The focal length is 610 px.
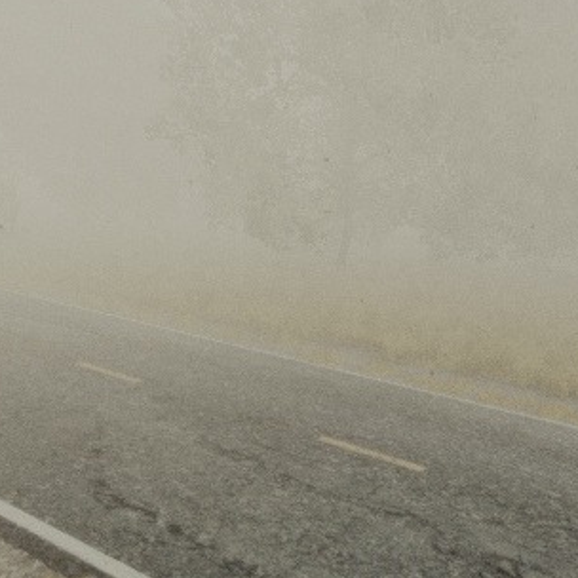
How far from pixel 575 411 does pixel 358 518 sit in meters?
6.68

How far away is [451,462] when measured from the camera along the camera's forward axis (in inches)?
298

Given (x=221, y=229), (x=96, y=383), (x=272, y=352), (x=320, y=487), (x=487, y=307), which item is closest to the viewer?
(x=320, y=487)

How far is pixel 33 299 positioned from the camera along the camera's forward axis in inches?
653

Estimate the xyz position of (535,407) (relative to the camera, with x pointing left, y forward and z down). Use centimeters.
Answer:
(-450, 1084, 221)

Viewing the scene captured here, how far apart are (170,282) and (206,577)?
53.6 ft

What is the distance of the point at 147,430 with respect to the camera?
26.1 ft

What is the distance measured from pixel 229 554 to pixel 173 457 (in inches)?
83.5

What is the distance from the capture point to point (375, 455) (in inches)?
301

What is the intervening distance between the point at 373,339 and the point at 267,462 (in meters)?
7.50

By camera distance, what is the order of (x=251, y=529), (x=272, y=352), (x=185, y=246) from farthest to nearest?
(x=185, y=246)
(x=272, y=352)
(x=251, y=529)

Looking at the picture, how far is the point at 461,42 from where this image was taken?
67.0 feet

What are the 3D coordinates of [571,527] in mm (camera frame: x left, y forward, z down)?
(-3019, 6107, 2554)

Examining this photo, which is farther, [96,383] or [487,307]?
[487,307]

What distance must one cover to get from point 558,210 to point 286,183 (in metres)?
13.3

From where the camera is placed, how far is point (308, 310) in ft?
56.6

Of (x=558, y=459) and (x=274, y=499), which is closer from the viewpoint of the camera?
(x=274, y=499)

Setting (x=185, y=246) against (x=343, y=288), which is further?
(x=185, y=246)

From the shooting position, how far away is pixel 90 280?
1918 cm

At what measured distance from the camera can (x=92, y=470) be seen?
6.80 meters

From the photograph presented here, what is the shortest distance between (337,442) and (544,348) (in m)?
8.20
